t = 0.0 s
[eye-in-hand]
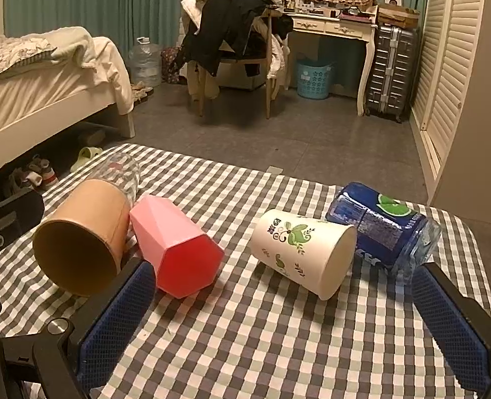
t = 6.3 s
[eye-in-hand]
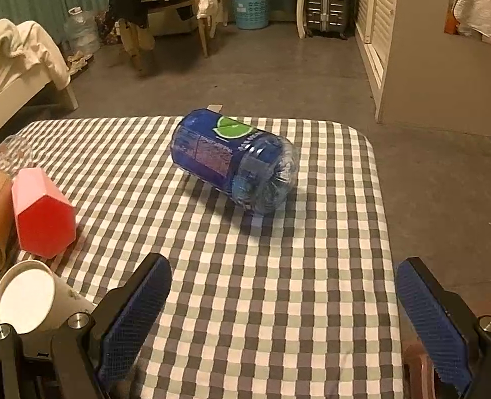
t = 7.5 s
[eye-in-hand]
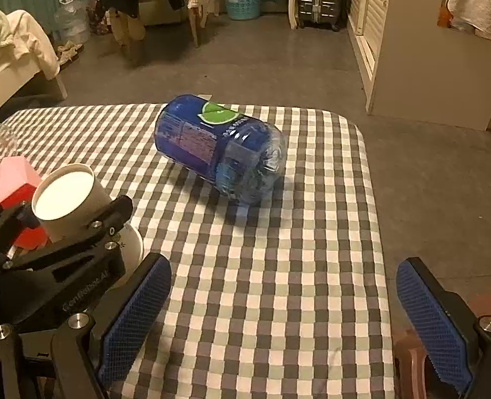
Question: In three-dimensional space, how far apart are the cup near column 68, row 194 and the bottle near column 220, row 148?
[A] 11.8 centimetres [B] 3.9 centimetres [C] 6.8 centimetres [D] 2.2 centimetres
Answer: [A]

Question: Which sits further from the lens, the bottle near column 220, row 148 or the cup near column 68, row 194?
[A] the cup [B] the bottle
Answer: [B]

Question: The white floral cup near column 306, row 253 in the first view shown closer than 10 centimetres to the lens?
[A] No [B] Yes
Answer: [A]

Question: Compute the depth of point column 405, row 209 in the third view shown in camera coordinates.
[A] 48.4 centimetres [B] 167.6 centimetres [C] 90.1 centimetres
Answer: [C]

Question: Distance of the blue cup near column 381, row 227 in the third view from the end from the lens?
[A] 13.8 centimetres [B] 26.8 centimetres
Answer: [B]

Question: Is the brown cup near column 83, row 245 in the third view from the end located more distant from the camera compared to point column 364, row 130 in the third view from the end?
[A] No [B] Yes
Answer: [A]

